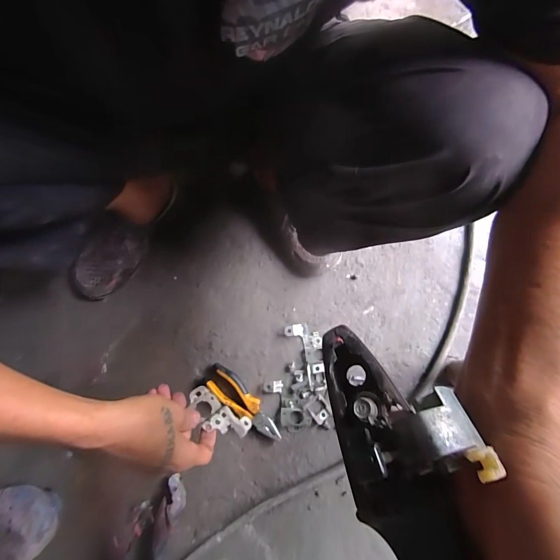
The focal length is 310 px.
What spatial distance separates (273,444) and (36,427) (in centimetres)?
37.5

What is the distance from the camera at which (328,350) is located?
20.5 centimetres

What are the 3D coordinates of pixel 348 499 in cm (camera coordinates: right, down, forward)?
(10.9, 34.9, 50.4)

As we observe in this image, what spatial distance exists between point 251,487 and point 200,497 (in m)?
0.08

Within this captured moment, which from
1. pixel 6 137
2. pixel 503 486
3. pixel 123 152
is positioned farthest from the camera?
pixel 123 152

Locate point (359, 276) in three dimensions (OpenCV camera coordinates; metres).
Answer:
(0.151, -0.008, 0.588)

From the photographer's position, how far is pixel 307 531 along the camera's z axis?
49.8cm

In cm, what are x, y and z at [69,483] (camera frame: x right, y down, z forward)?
(-33.1, 32.0, 50.0)

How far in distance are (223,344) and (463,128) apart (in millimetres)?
490

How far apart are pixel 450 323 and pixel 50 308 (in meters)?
0.76

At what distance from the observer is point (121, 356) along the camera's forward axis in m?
0.57

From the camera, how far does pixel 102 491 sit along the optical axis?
0.50 m

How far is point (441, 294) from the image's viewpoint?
1.886 feet

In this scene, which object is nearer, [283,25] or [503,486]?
[503,486]

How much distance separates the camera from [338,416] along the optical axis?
18.2 centimetres

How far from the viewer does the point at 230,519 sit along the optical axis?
0.51 m

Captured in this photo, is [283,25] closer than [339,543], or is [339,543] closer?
[283,25]

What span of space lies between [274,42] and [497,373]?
0.813ft

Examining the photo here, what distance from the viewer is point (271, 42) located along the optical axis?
8.32 inches

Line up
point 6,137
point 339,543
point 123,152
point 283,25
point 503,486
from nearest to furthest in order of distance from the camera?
point 503,486
point 283,25
point 6,137
point 123,152
point 339,543

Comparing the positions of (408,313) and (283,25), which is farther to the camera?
(408,313)

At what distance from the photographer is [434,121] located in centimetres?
19.9

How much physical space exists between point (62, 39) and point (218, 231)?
35.3 centimetres
